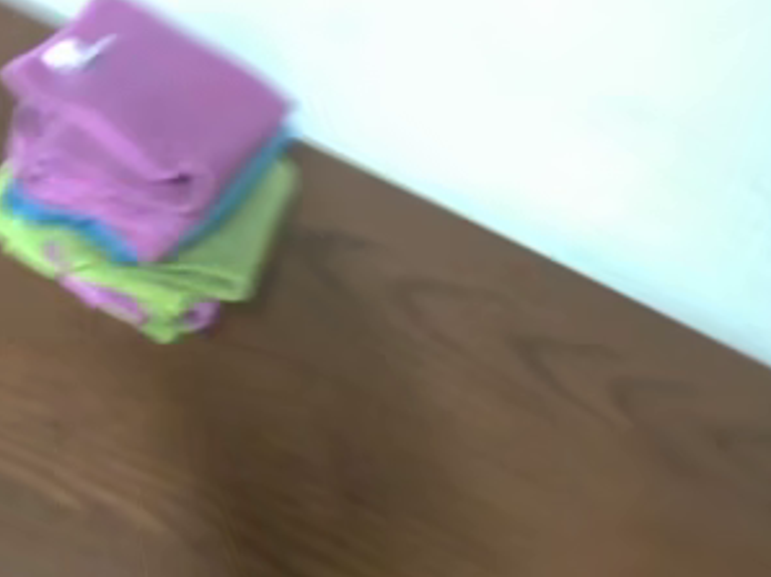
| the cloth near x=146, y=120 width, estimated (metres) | 0.14 |
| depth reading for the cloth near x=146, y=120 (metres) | 0.48 |
